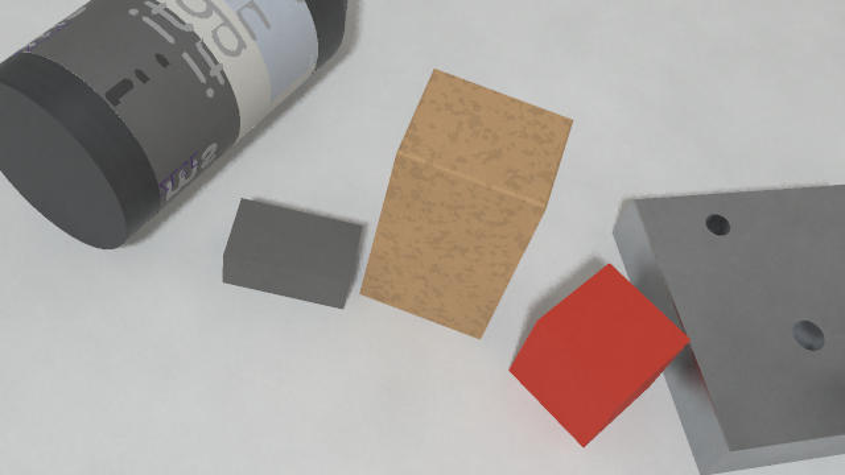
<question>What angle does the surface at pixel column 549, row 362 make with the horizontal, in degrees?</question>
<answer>90</answer>
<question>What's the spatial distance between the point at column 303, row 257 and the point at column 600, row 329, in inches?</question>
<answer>3.9</answer>
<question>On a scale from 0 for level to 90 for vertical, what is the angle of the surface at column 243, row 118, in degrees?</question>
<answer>88</answer>
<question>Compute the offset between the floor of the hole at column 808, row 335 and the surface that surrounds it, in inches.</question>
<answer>0.4</answer>
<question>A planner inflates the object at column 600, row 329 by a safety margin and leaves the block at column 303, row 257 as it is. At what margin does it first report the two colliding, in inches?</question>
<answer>2.4</answer>
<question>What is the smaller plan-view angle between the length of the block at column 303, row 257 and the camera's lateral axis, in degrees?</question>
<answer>9</answer>
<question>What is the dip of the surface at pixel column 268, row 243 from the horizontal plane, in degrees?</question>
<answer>0</answer>
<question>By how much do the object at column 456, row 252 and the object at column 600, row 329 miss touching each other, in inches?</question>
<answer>0.6</answer>
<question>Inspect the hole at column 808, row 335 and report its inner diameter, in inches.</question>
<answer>0.5</answer>
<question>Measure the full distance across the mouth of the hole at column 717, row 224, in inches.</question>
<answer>0.4</answer>
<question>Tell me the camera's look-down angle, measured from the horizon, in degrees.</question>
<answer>55</answer>
